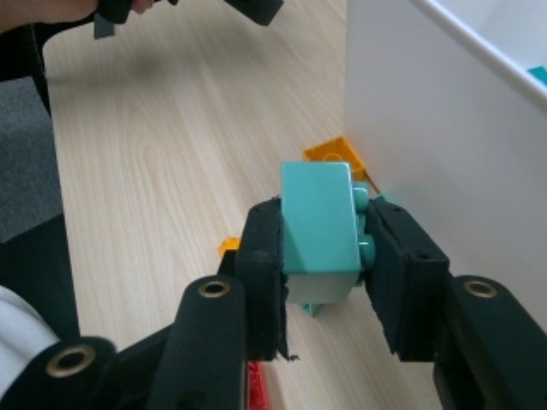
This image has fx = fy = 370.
The light teal brick @ <318, 226> appears at a camera distance of 9.5 cm.
Measured from the camera, the spot at pixel <137, 388> is 6.4 cm away.
The z-distance from the camera to the spot at pixel <132, 245> is 25.8 cm.
A straight line from the light teal brick @ <318, 226> to the spot at pixel <265, 260> would be 2.6 cm long.
The camera's distance to the spot at pixel <358, 366> comes out to 20.2 cm.
In the comparison between the spot at pixel <344, 180> and the spot at pixel <265, 260>, the closer to the camera is the spot at pixel <265, 260>.
Given the spot at pixel <159, 41> and the spot at pixel <151, 315>, the farther one from the lens is the spot at pixel <159, 41>.
